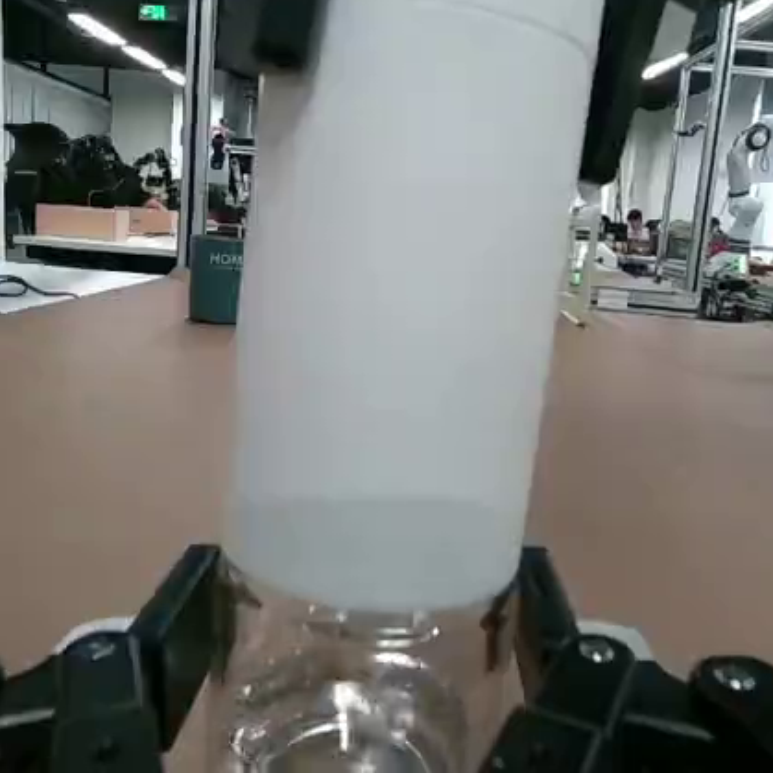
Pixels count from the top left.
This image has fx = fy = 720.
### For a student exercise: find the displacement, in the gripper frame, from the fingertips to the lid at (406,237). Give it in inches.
0.3 to the right, then 2.8 up, then 1.4 back

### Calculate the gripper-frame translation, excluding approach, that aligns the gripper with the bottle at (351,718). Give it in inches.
0.0 to the left, then 0.4 down

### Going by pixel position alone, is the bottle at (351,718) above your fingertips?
no

